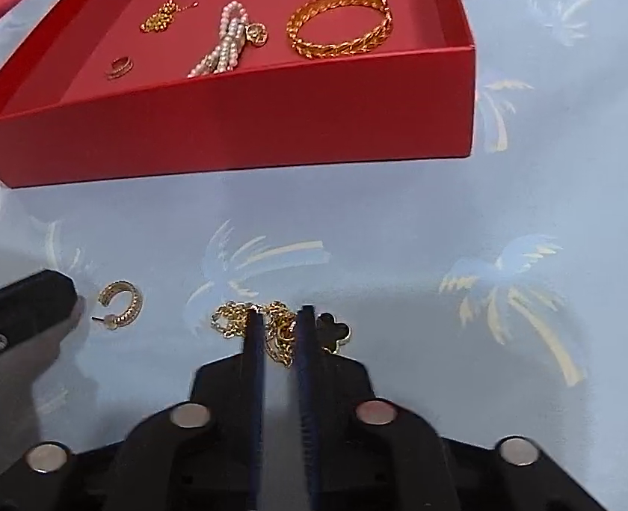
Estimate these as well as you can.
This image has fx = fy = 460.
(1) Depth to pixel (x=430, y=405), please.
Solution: 12.2 cm
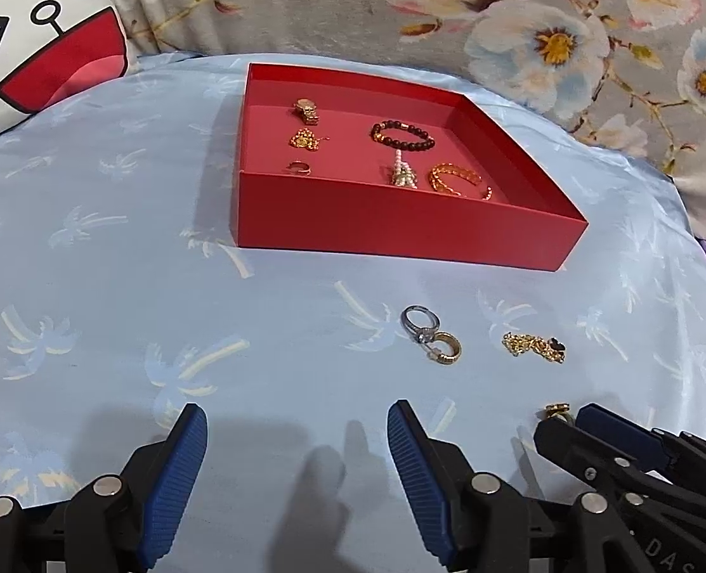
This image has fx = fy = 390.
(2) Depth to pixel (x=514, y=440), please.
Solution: 16.4 cm
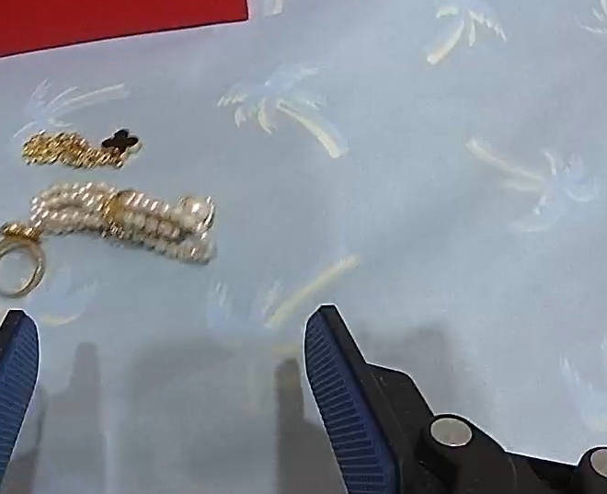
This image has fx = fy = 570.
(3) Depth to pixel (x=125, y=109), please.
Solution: 20.9 cm
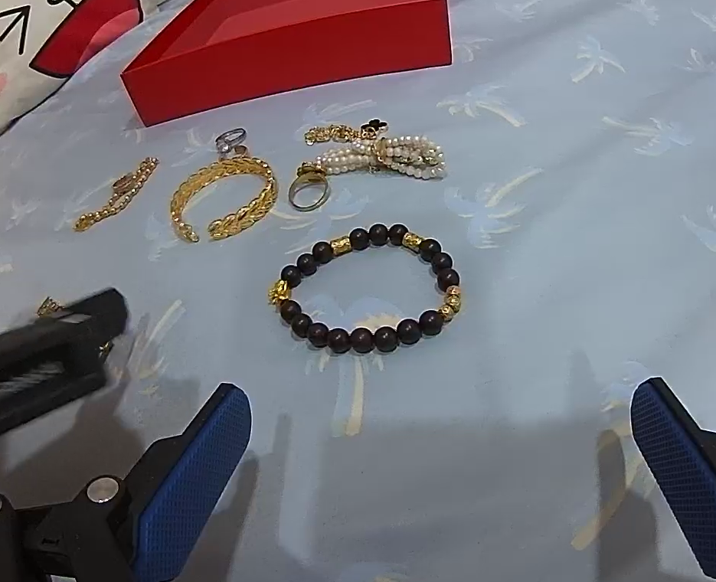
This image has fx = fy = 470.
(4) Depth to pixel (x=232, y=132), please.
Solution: 28.4 cm
